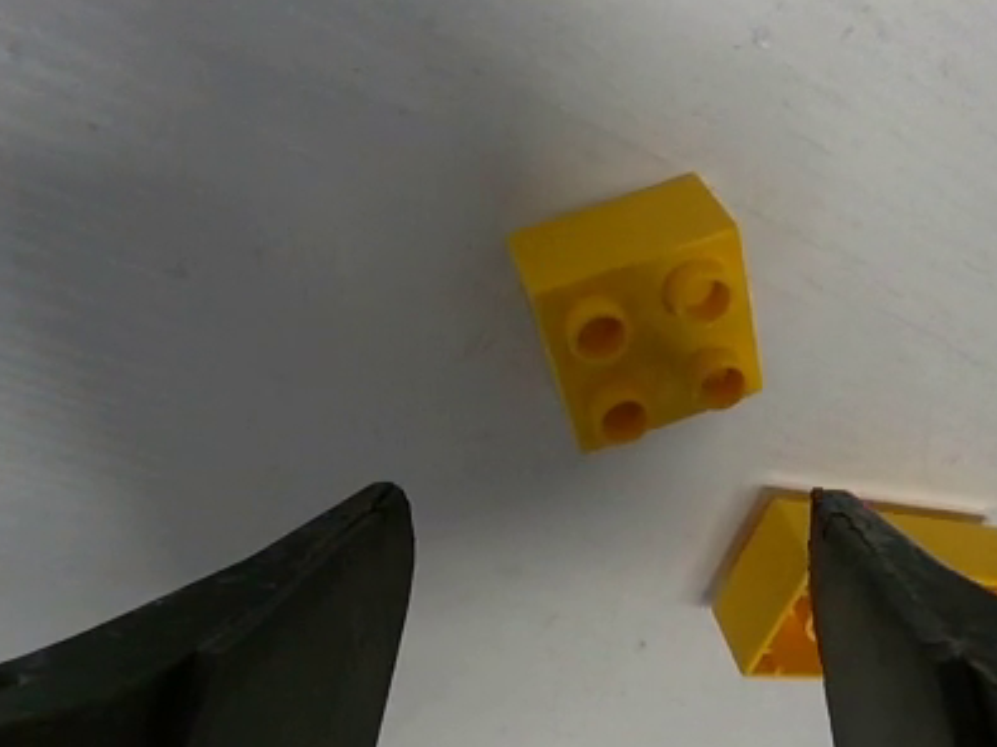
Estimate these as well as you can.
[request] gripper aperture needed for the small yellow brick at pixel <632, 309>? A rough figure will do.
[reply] 3cm
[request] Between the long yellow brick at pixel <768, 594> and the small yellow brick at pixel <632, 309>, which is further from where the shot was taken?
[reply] the long yellow brick
